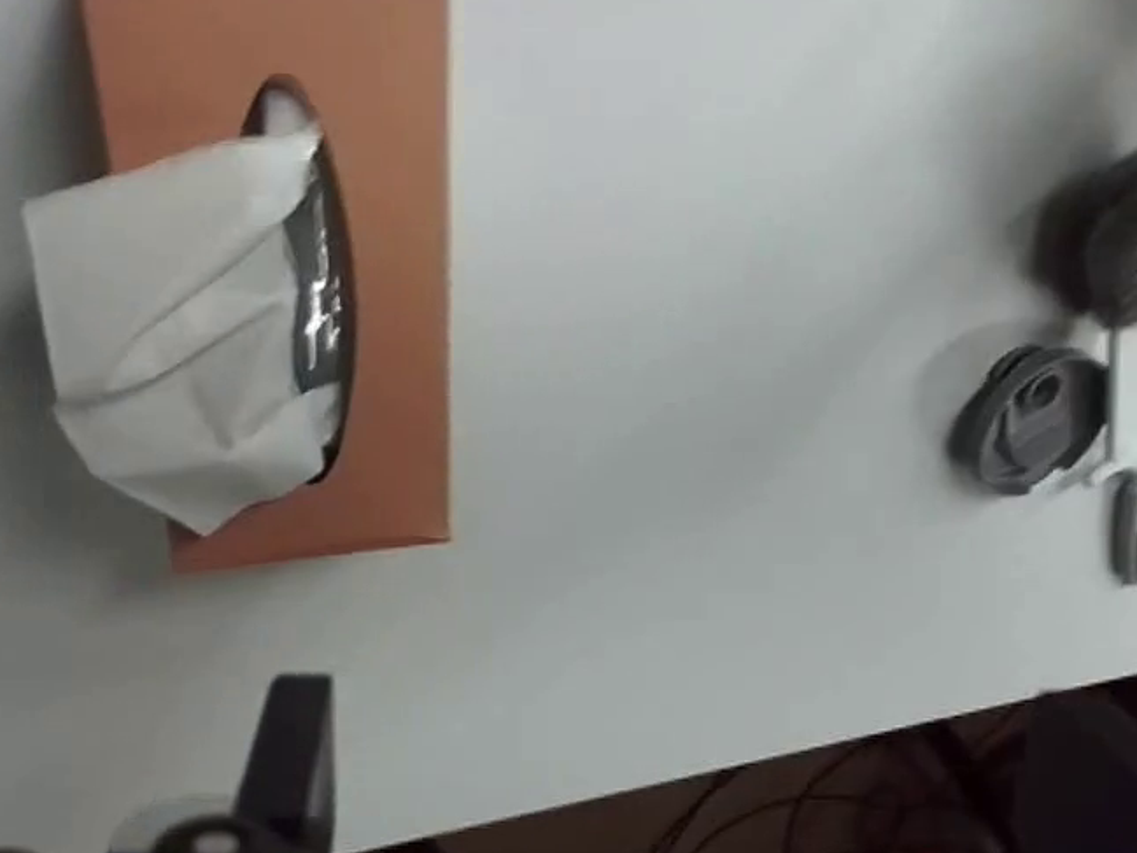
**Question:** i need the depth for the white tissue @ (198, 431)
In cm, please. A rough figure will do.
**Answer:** It's 46 centimetres away.

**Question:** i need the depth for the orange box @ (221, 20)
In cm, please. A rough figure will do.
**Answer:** It's 41 centimetres away.

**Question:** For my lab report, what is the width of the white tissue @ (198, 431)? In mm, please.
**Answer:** I'd put it at 88 millimetres.

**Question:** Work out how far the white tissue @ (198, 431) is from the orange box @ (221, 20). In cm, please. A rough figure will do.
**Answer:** The distance is about 14 centimetres.

